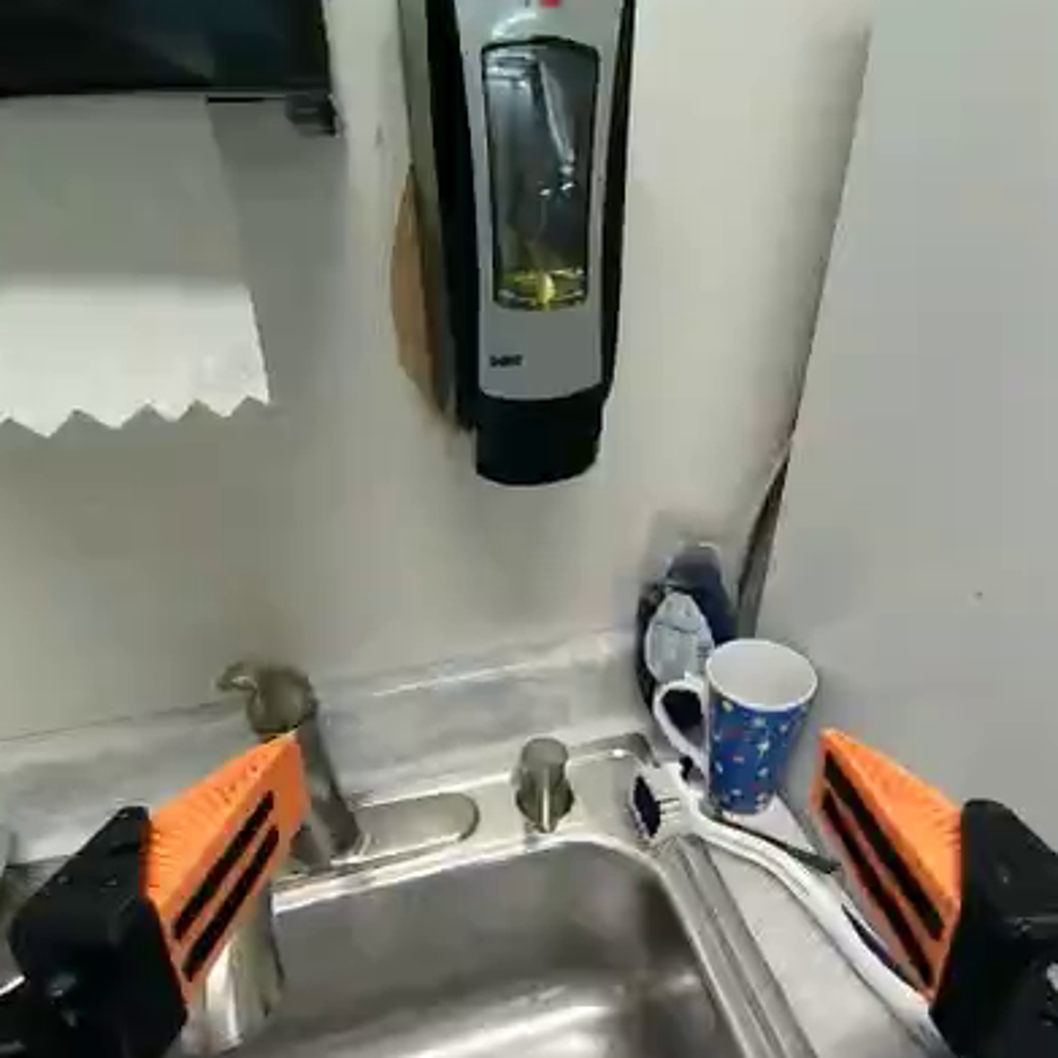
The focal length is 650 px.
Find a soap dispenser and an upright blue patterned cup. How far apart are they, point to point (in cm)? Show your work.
Soap dispenser: at (539, 166), depth ≈ 33.6 cm
Upright blue patterned cup: at (756, 723), depth ≈ 50.7 cm
Offset across the image ≈ 36.5 cm
Depth offset = 50.7 - 33.6 = 17.1 cm
Distance = sqrt(offset across the image^2 + depth offset^2) = sqrt(36.5^2 + 17.1^2) = 40.3 cm
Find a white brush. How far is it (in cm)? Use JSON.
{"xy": [802, 891], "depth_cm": 49.9}
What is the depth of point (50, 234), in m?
0.23
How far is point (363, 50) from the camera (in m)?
0.36
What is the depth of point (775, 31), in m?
0.40
